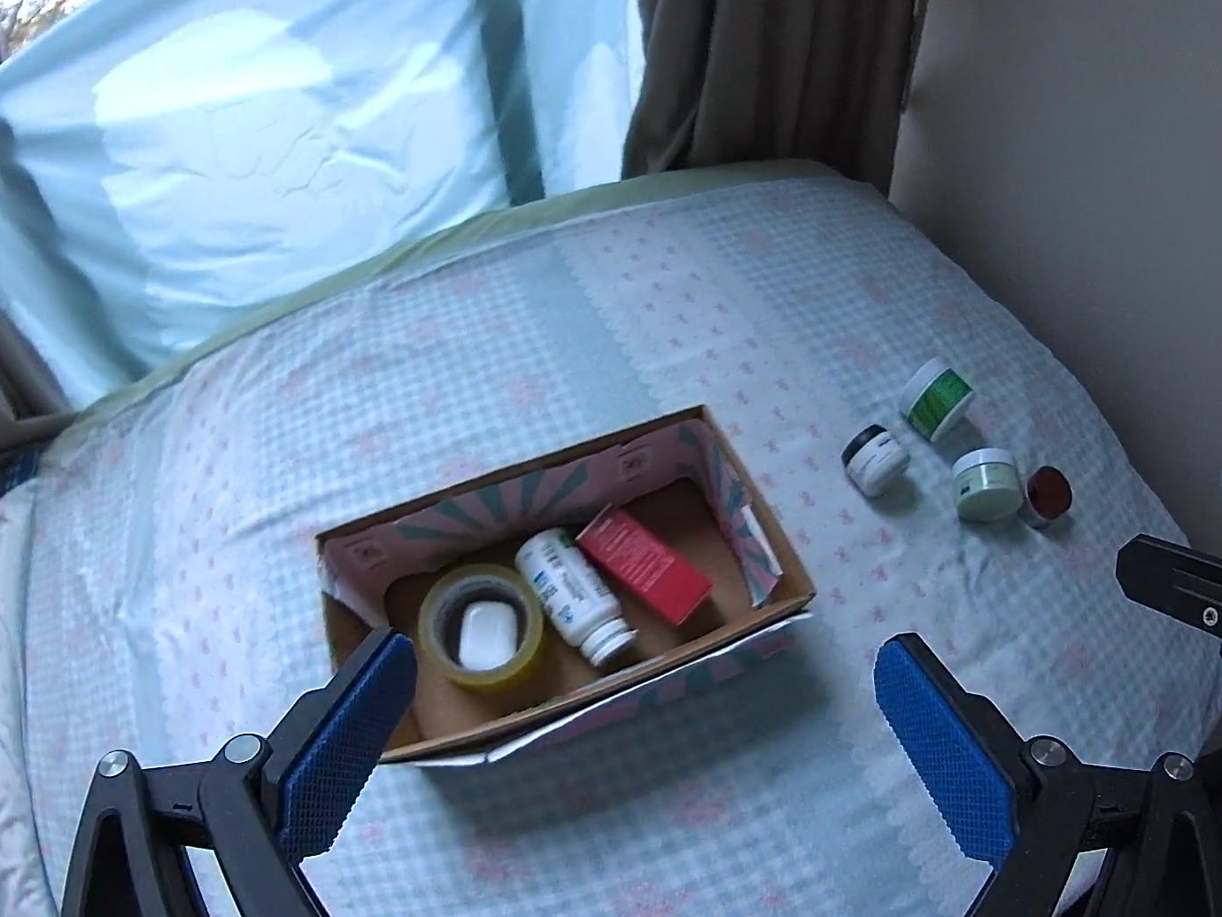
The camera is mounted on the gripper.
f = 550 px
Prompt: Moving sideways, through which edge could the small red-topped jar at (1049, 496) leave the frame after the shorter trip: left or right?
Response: Right.

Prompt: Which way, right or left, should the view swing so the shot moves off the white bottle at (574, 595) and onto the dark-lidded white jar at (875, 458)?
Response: Right.

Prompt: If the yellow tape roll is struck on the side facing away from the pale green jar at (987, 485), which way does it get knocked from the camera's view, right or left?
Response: Right.

